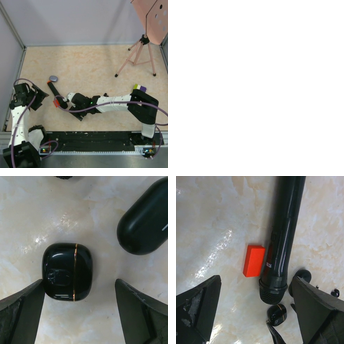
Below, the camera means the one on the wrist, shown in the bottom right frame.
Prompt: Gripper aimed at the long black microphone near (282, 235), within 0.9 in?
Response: No.

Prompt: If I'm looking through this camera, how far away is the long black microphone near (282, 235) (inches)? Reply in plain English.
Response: That's 8.6 in.

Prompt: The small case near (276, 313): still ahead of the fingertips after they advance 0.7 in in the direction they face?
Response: Yes.

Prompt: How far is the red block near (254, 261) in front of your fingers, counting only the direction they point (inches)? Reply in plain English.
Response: I'd say 2.7 in.

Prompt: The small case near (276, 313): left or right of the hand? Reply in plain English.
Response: Easy: right.

